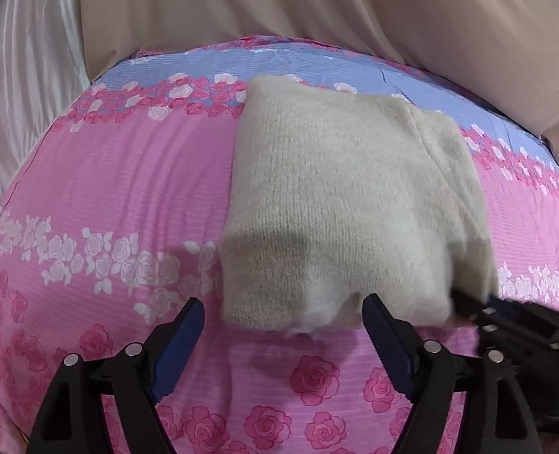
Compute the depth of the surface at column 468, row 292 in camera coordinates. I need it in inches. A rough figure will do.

5 inches

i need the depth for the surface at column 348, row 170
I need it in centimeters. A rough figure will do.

15 centimeters

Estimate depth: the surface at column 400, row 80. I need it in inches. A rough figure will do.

16 inches

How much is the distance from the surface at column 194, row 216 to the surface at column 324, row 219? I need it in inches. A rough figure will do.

5 inches

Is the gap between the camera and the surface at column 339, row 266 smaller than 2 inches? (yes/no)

no

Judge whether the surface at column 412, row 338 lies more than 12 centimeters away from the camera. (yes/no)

no

